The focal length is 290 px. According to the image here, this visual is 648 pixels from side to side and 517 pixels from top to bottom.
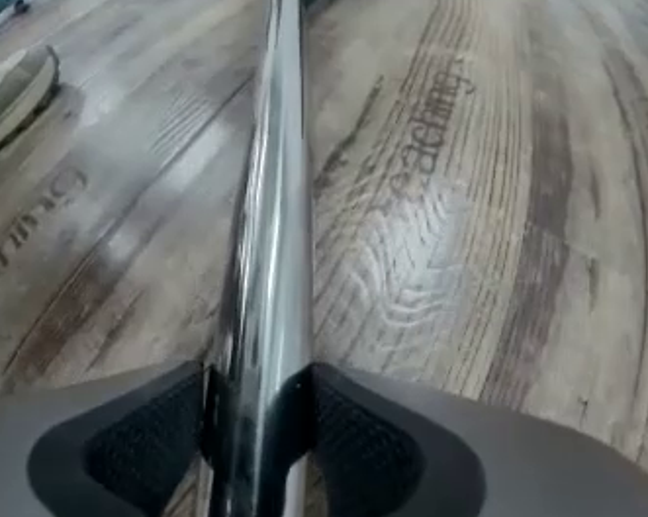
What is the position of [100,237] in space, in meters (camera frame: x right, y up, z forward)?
(-0.117, 0.009, 0.129)

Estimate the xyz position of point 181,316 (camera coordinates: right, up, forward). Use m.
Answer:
(-0.059, -0.026, 0.115)

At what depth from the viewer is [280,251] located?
0.11m

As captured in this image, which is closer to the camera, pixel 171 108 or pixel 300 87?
pixel 300 87

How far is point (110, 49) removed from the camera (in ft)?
0.75

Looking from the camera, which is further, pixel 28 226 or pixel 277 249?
pixel 28 226

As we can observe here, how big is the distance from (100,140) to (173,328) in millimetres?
156

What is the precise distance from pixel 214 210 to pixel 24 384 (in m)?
0.14

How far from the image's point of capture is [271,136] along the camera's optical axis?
123 mm

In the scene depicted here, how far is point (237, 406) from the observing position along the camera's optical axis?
95 millimetres

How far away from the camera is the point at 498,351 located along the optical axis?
4.30 inches

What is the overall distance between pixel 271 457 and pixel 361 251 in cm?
8.6

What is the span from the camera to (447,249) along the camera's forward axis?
0.13m

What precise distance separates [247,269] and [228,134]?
3.88 inches

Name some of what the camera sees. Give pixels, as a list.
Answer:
- wooden floor [570,243]

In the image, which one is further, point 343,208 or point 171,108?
point 171,108

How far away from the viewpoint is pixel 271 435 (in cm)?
9.2

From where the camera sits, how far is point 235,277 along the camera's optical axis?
0.11 meters
